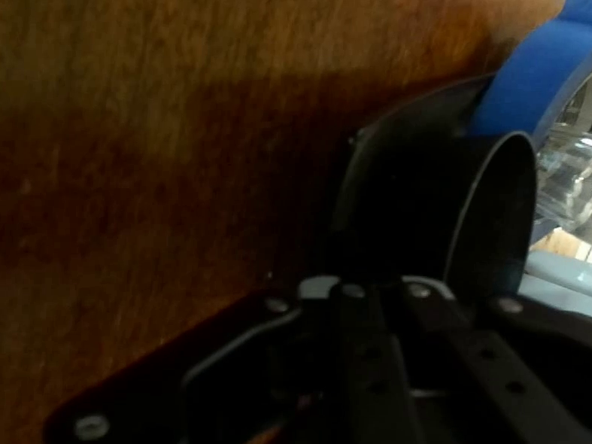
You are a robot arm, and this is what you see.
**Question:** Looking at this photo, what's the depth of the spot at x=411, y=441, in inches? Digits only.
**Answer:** 3.0

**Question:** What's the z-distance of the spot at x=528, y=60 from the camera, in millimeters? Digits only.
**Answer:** 204

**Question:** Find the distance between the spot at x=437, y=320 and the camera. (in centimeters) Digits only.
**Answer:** 11.9

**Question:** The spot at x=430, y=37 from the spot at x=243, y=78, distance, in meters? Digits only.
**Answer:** 0.096

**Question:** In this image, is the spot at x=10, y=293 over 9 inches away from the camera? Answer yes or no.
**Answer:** no

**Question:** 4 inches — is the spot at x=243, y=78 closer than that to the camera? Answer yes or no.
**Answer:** no

